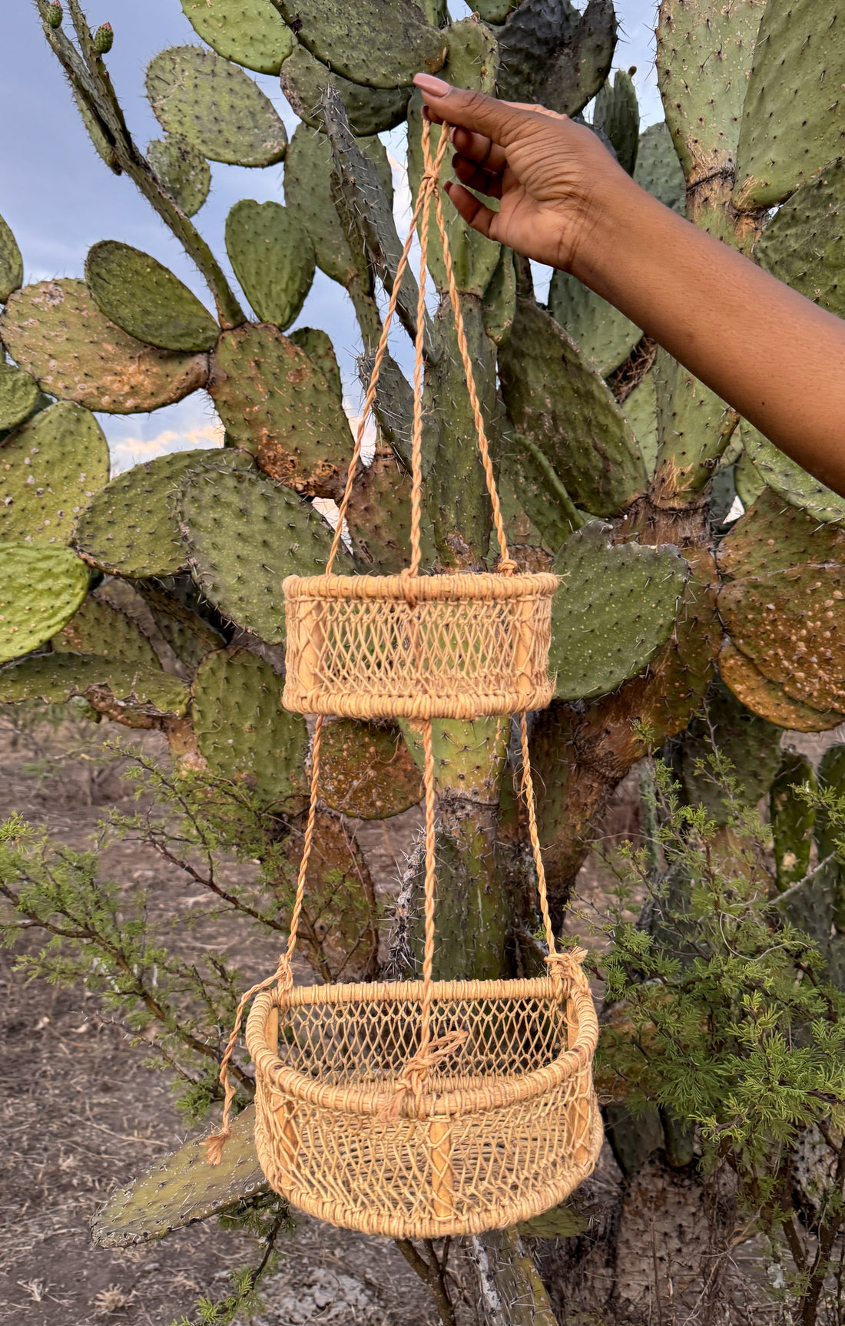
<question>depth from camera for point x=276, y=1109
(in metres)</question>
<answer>0.872</answer>
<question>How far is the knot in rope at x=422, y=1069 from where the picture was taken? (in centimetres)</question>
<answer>83.0</answer>
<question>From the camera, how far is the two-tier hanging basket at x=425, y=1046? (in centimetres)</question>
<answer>85.1</answer>
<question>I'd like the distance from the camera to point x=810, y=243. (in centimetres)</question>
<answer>122.6</answer>
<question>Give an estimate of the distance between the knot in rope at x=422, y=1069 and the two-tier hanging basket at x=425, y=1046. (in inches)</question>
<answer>0.9</answer>
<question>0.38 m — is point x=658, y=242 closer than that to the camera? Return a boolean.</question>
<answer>false</answer>
